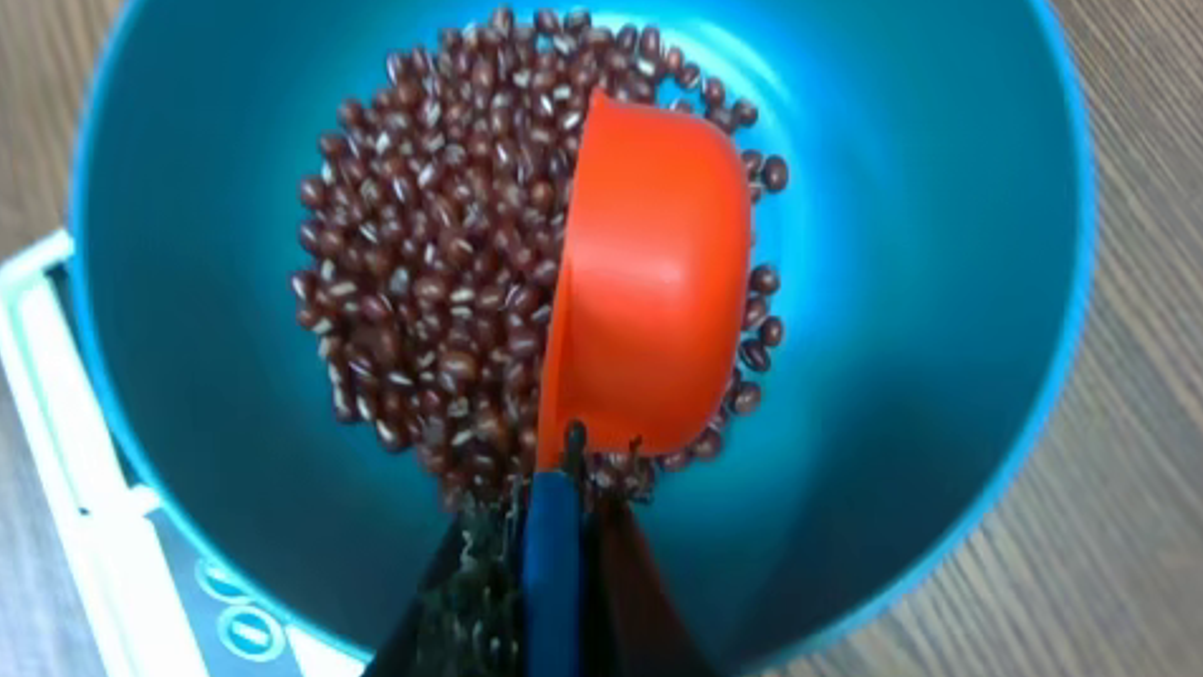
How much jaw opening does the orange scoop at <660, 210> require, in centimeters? The orange scoop at <660, 210>: about 2.9 centimeters.
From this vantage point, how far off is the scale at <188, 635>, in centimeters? I'd estimate 19.9 centimeters.
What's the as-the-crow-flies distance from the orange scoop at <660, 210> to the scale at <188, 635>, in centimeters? 16.6 centimeters
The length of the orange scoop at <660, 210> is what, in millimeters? About 55 millimeters.
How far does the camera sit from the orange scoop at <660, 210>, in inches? Around 4.8 inches.
